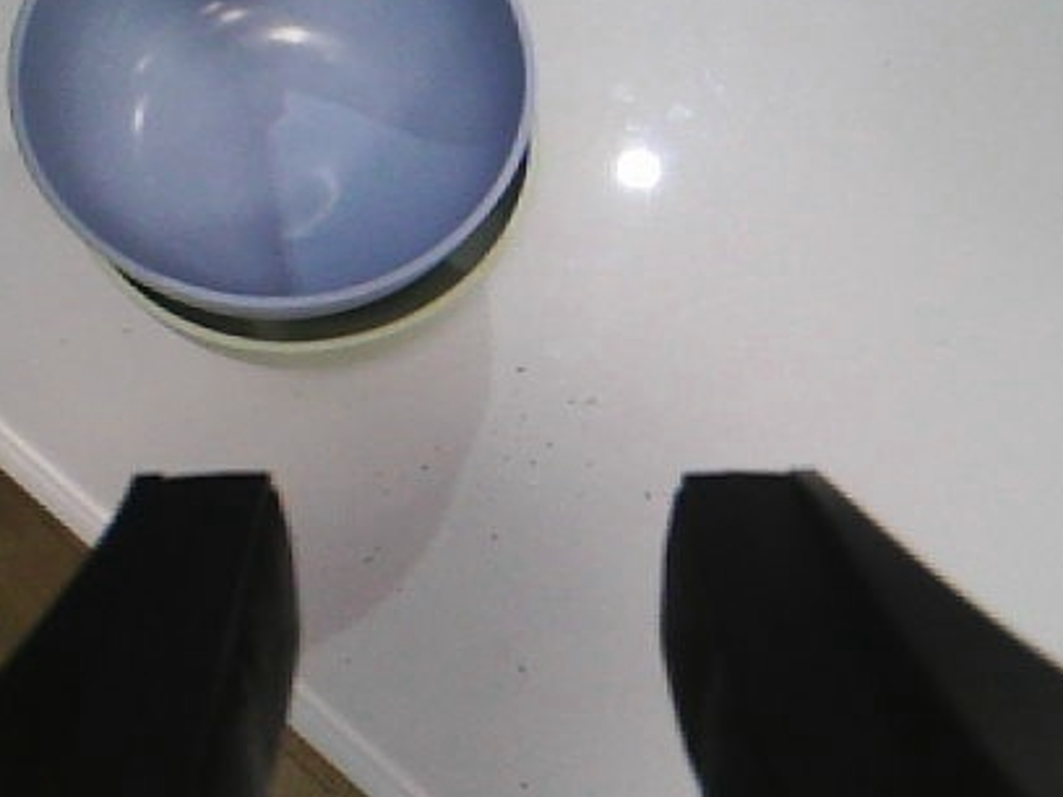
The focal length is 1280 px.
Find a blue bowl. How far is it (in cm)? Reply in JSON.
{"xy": [274, 131], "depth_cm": 39.3}
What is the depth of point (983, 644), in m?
0.084
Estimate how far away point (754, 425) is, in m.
0.388
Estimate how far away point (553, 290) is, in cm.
41.0
